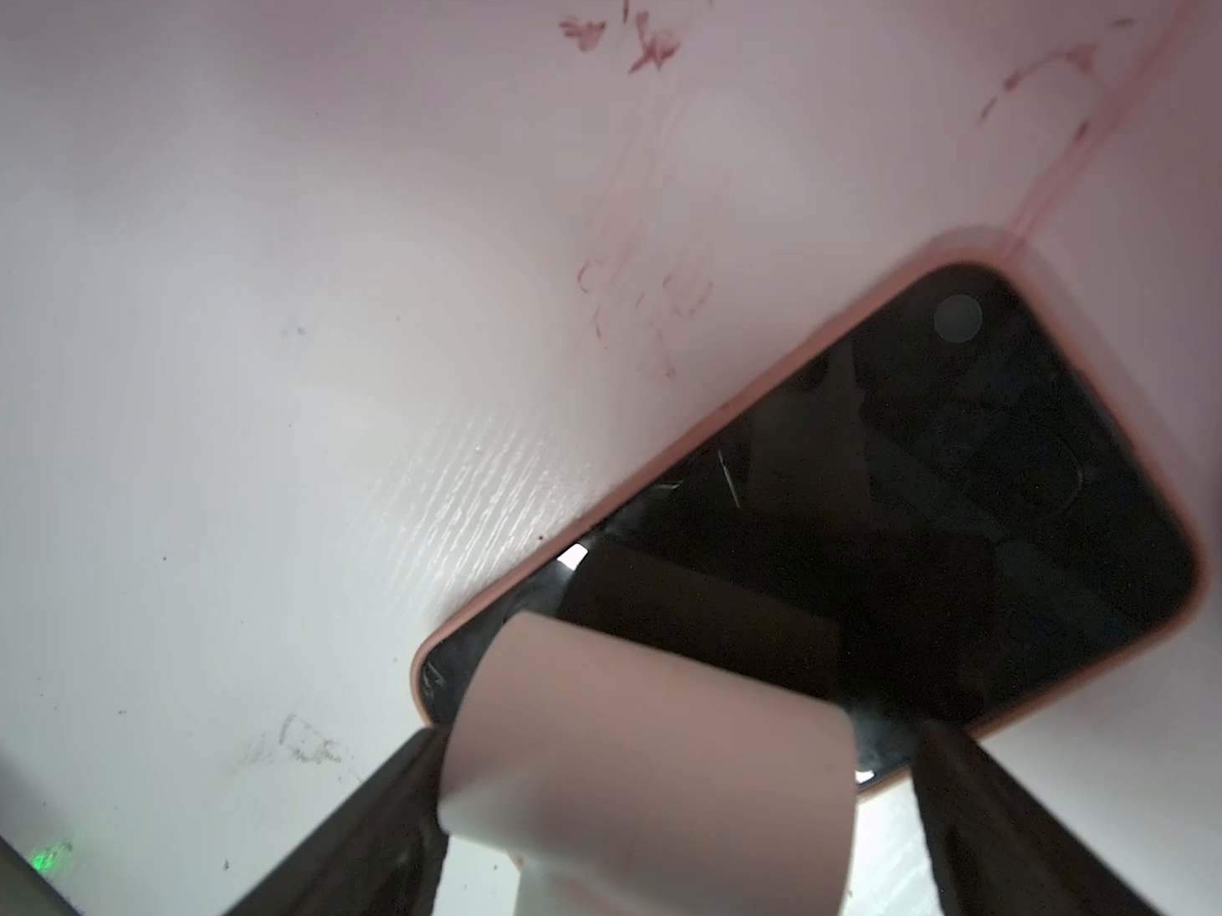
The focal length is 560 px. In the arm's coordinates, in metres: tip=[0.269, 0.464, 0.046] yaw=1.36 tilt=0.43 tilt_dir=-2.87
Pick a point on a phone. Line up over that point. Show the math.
Phone: pixel (903, 541)
Spot straight below the gripper: (681, 761)
Offset right in the picture ≈ 0.038 m
Offset up in the picture ≈ 0.032 m
Picture right, in the arm's axes = (cos(yaw), sin(yaw)) = (cos(1.36), sin(1.36)) = (0.209, 0.978)
Picture up, in the arm's axes = (-sin(yaw), cos(yaw)) = (-0.978, 0.209)
Move = offset right × picture right + offset up × picture up = 0.038 × (0.209, 0.978) + 0.032 × (-0.978, 0.209) = (-0.023, 0.044) m
New position = tip + move = (0.269, 0.464) + (-0.023, 0.044) = (0.246, 0.508) m
Distance to move = √((-0.023)² + 0.044²) = 0.050 m
Already lined up (within 0.02 m)? 0.050 ≥ 0.02, so no
